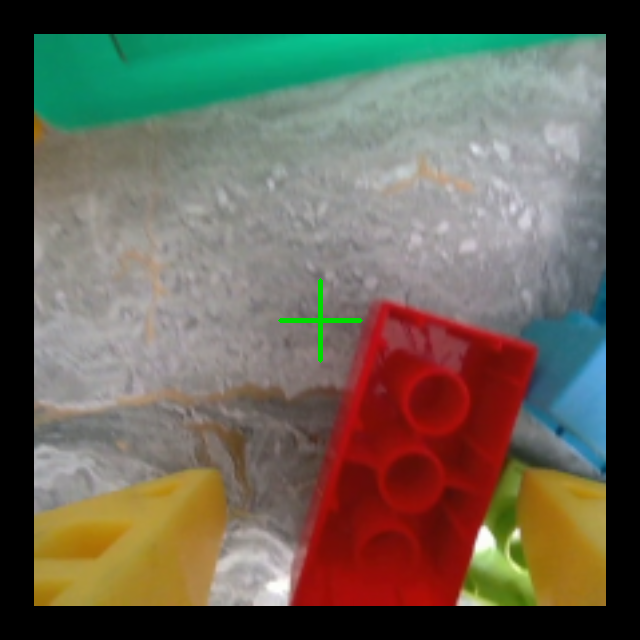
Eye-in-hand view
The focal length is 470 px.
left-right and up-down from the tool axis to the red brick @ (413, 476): Right by 0.8 centimeters / up by 0.5 centimeters
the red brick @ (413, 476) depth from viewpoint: 9.2 centimeters
